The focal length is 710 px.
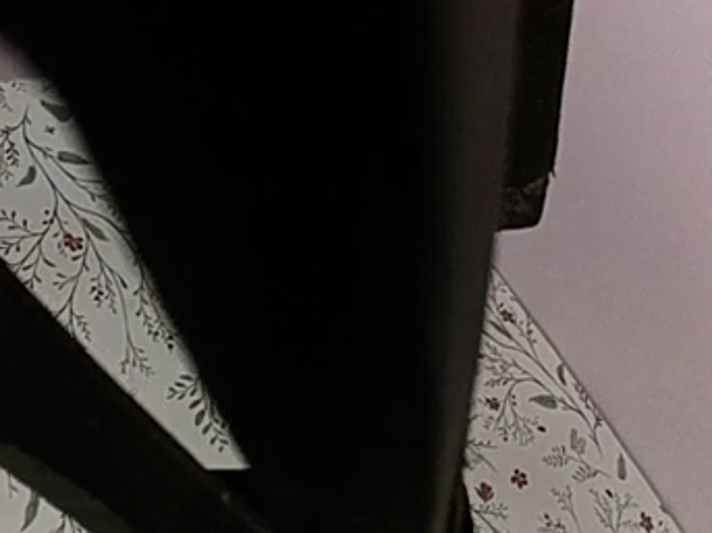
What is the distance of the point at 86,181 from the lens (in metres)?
0.54

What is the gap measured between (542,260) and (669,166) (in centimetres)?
16.2

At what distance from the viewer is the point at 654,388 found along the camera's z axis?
0.60 metres

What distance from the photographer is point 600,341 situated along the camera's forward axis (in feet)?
2.09

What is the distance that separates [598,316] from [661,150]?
0.540ft

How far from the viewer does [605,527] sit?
0.56m

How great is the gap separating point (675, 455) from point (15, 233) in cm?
59.0

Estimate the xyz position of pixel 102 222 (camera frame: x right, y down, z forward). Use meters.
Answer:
(-0.196, -0.032, 0.524)

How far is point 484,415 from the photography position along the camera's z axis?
0.58 meters

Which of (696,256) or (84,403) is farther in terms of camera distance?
(696,256)

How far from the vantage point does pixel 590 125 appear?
603 mm

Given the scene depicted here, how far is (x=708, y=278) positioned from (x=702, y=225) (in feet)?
0.15

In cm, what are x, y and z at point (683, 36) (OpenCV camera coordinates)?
(27.2, -18.3, 51.8)

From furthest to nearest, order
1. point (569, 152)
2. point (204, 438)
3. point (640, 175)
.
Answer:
1. point (569, 152)
2. point (640, 175)
3. point (204, 438)

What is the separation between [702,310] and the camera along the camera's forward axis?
556mm

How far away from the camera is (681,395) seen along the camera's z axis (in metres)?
0.58

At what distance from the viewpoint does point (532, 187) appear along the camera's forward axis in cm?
12.4

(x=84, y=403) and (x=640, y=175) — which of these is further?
(x=640, y=175)

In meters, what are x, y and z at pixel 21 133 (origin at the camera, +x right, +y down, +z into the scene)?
(-0.279, -0.109, 0.539)

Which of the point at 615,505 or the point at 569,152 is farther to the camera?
the point at 569,152

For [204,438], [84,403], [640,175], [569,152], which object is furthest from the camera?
[569,152]

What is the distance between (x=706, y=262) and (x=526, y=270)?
0.19 metres

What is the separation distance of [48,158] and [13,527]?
12.10 inches
